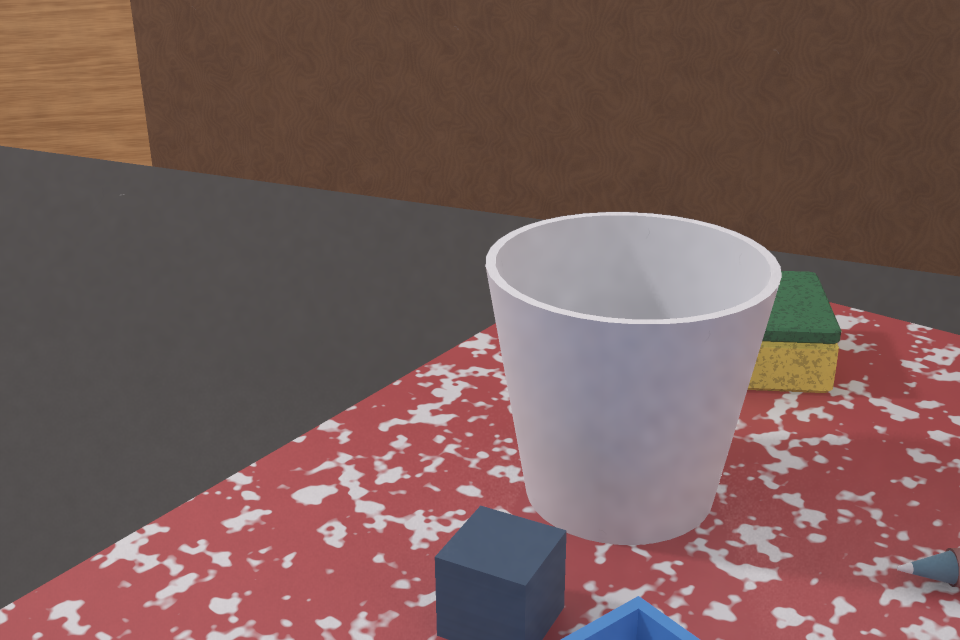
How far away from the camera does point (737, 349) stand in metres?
0.32

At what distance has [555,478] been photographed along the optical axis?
0.34 m

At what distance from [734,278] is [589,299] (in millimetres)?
50

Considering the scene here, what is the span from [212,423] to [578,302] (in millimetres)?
142

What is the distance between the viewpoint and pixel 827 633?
30.9 cm

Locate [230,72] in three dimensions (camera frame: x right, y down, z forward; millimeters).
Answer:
(-203, -201, 919)

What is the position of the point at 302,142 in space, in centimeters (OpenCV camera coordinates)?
(-14.4, -14.4, 91.9)

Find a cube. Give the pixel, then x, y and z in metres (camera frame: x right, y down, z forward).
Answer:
(500,578), at (0.005, 0.066, 0.290)

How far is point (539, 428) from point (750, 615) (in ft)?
0.26

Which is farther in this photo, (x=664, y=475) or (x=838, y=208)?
(x=838, y=208)

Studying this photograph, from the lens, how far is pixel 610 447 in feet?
1.06

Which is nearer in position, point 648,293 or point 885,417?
point 648,293

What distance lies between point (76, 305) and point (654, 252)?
275 mm

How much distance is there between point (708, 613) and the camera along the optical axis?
0.32 m

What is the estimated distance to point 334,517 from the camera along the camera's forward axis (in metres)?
0.36

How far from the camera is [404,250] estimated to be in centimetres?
56.8

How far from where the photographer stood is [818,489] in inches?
14.66

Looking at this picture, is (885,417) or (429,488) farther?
(885,417)
